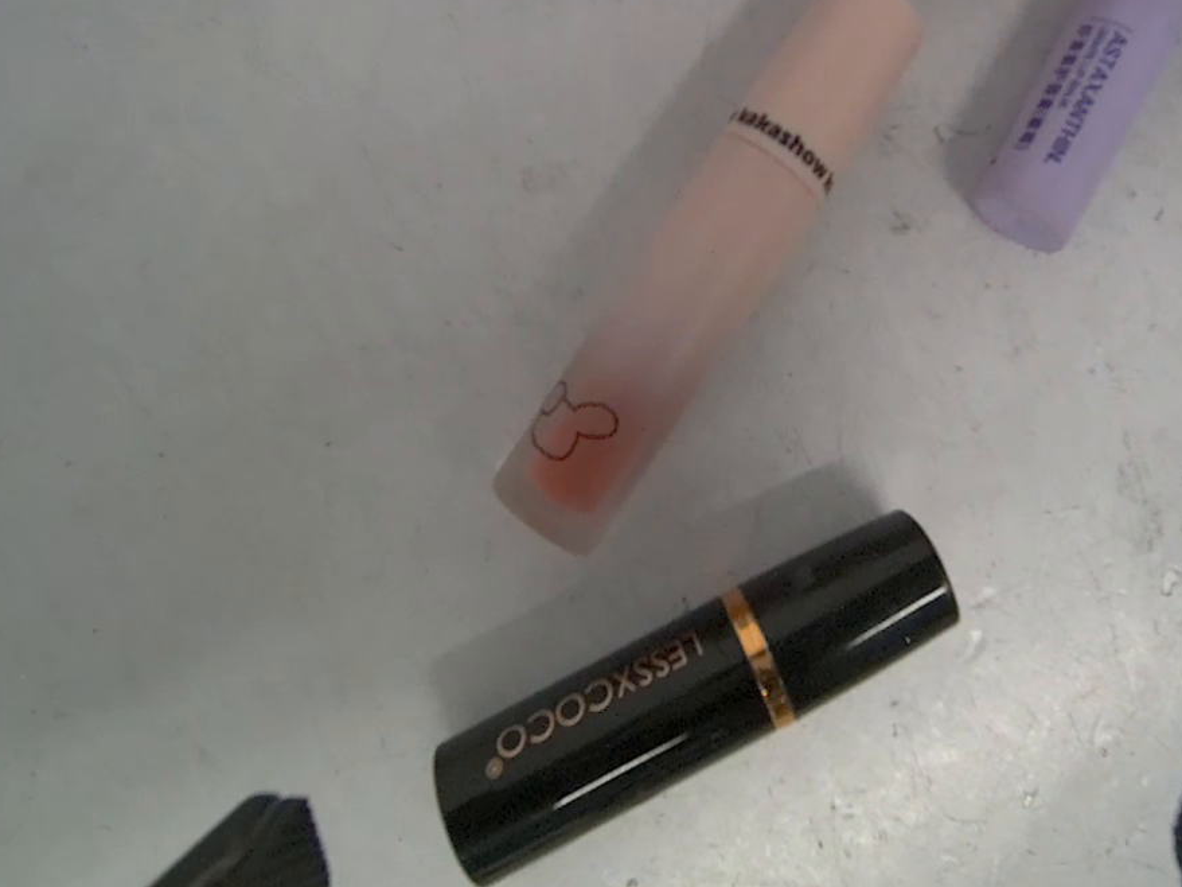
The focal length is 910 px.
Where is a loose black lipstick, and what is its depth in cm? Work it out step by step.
Pixel: (694, 695)
Opposite edges: (444, 825), (940, 560)
Apparent size = sqrt((940 - 444)**2 + (825 - 560)**2) = 562 px
Physical size ~ 7.7 cm
Depth = focal length * physical size / apparent size = 910 * 7.7 / 562 = 12.5 cm
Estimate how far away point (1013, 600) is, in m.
0.153
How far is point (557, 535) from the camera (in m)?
0.128
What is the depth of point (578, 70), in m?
0.140
